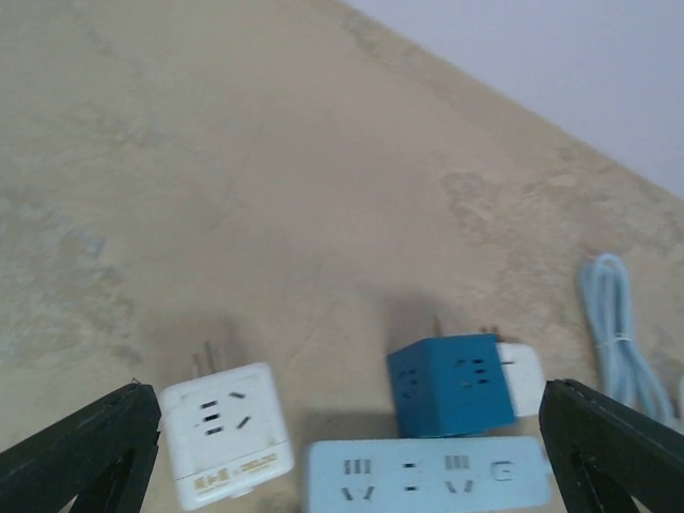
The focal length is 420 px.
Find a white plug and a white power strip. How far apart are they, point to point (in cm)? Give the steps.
White plug: pixel (221, 417), depth ≈ 20.5 cm
White power strip: pixel (435, 475), depth ≈ 26.1 cm
Difference in the image plane ≈ 13.2 cm
Depth difference = 26.1 − 20.5 = 5.6 cm
Straight-line distance = √(difference in the image plane² + depth difference²) = √(13.2² + 5.6²) = 14.3 cm
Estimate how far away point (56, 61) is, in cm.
31.4
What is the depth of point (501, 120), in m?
0.484
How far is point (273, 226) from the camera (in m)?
0.323
